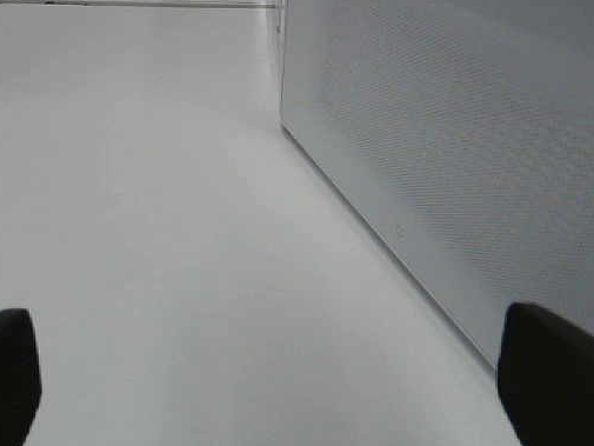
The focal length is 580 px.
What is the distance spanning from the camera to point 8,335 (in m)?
0.105

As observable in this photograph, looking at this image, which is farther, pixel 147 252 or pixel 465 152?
pixel 147 252

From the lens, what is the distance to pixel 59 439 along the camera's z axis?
34.6 centimetres

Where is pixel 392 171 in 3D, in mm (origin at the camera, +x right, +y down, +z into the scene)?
(66, -36, 404)

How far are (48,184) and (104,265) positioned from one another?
0.336 feet

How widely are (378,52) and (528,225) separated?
14.3cm

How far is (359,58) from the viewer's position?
1.278 feet

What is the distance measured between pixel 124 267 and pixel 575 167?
0.303 m

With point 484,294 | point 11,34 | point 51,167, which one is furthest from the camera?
point 11,34

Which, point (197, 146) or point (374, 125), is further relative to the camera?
point (197, 146)

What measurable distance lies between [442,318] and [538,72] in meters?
0.196

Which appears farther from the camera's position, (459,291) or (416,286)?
(416,286)

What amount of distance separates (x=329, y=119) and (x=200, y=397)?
8.91 inches

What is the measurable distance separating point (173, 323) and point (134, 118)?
223 millimetres

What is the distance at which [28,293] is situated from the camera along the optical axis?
0.408 meters

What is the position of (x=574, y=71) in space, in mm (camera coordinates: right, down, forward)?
(119, -65, 254)

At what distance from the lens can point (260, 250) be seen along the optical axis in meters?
0.442

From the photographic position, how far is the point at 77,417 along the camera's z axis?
1.164ft

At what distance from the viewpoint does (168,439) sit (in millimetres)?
349

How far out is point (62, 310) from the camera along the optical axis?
0.400 meters

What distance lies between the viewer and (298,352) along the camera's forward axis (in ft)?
1.278

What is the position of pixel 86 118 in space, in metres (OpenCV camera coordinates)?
(-0.195, -0.097, 0.529)

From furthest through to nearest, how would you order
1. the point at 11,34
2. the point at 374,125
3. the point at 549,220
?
1. the point at 11,34
2. the point at 374,125
3. the point at 549,220
